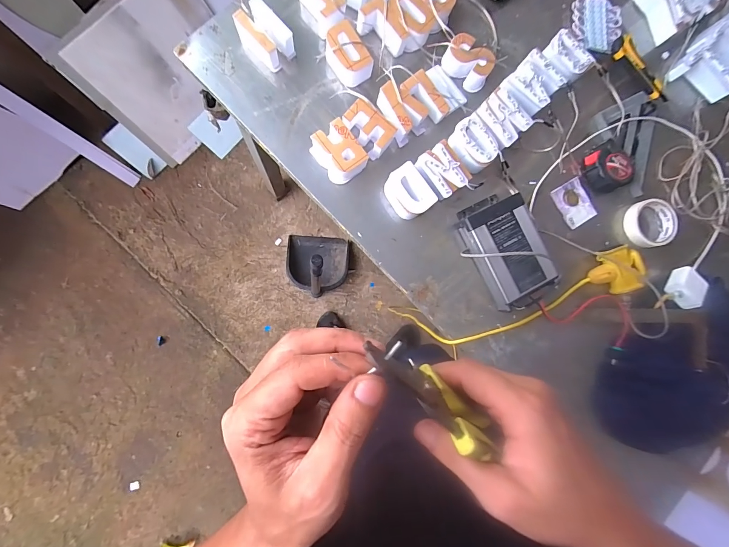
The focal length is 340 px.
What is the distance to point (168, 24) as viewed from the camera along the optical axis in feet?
3.692

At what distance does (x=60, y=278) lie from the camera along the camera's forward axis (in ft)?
4.117

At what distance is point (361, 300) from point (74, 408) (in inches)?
43.69

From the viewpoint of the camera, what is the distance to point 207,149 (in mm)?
1357

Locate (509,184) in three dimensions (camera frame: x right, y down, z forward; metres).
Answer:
(0.272, -0.166, 0.635)

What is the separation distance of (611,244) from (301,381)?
28.82 inches

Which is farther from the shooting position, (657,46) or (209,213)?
(209,213)

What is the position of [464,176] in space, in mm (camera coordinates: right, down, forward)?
(171, -166, 580)

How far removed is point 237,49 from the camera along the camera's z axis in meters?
0.605

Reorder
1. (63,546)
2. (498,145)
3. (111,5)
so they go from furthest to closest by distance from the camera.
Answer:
1. (63,546)
2. (111,5)
3. (498,145)

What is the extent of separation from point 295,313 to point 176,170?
72.6cm

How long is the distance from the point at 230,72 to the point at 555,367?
79.0 cm

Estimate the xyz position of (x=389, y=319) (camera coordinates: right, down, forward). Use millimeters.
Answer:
(103, 188, 1389)

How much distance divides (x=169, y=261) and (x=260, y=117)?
0.935 m

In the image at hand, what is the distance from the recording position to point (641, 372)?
62.2cm

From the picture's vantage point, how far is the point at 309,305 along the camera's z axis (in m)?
1.335

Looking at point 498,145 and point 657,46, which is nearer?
point 498,145

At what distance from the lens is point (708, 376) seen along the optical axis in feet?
2.066

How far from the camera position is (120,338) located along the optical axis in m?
1.263

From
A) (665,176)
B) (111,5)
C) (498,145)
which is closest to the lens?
(498,145)

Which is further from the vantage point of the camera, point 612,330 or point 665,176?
point 665,176

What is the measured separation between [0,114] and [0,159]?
0.164 meters

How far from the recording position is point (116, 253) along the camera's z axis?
1.273 metres
